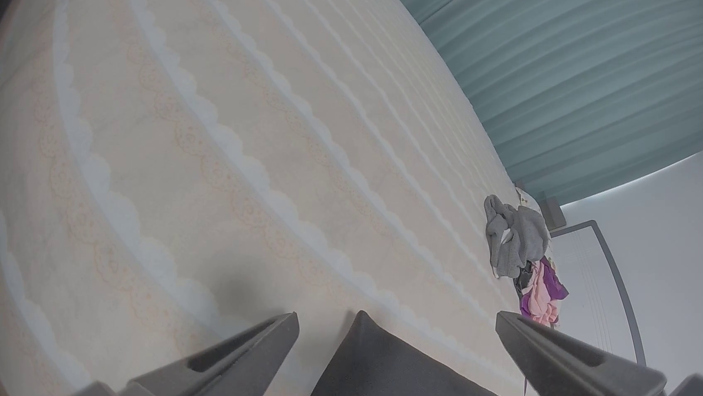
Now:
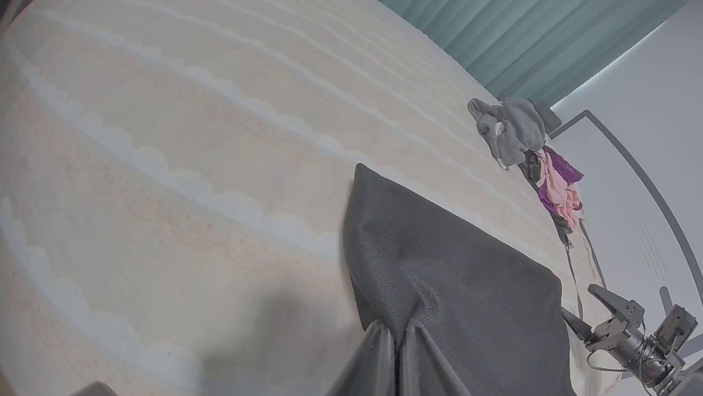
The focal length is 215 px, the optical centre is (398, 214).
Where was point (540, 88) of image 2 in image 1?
[556, 185]
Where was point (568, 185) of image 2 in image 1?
[551, 300]
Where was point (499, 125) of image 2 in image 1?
[507, 232]
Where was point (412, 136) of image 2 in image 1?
[422, 251]
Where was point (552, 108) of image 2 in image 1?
[562, 207]
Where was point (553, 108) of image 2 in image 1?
[562, 207]
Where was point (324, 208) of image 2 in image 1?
[318, 340]
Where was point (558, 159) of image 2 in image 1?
[550, 273]
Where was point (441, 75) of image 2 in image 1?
[471, 161]
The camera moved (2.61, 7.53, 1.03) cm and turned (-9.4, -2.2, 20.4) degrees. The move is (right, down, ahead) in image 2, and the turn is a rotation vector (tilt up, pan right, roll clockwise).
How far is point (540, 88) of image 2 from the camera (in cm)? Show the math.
Match in image 1: (556, 185)
Lens distortion: too large to triangulate
Depth ~ 131.7 cm
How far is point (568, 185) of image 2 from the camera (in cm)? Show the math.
Match in image 1: (551, 300)
Lens distortion: too large to triangulate
Depth ~ 52.3 cm
